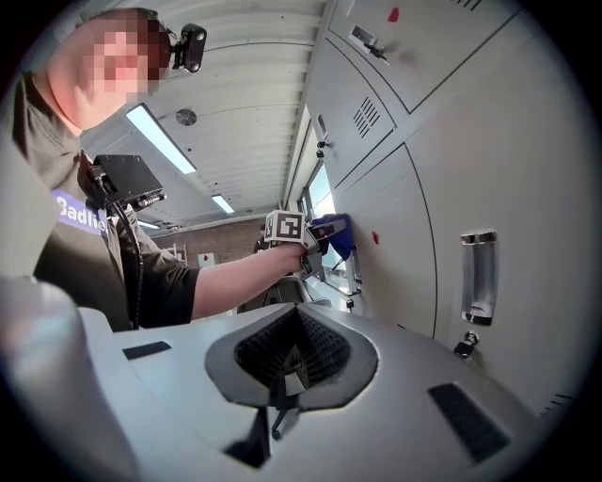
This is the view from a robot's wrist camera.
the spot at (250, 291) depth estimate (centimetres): 29.2
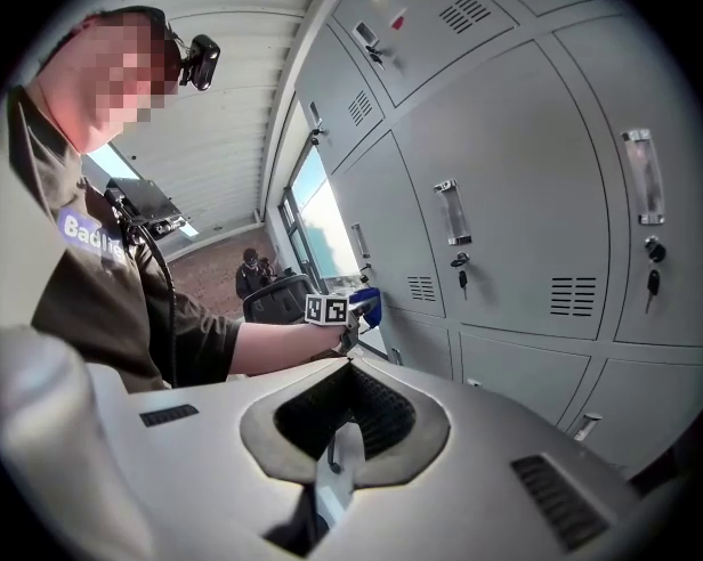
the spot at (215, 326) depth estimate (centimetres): 29.3
